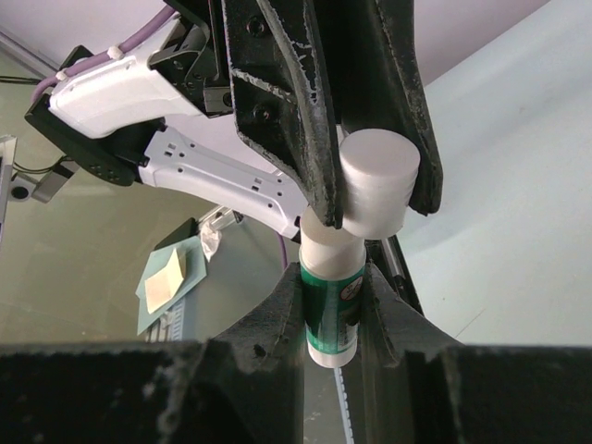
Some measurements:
What's the camera's distance to the spot at pixel (204,118)?
A. 29.8 in
B. 17.9 in
A
Which is farther away in this picture, the spot at pixel (119,100) or the spot at pixel (99,288)?
A. the spot at pixel (119,100)
B. the spot at pixel (99,288)
B
Please determine whether the spot at pixel (115,226) is closer to the camera than the spot at pixel (255,240).
A. No
B. Yes
A
How far away from the viewer does the spot at pixel (316,405) sit?
A. 29.3 in
B. 20.5 in
B
depth of the spot at pixel (207,267)
A. 18.0 in
B. 33.7 in
B
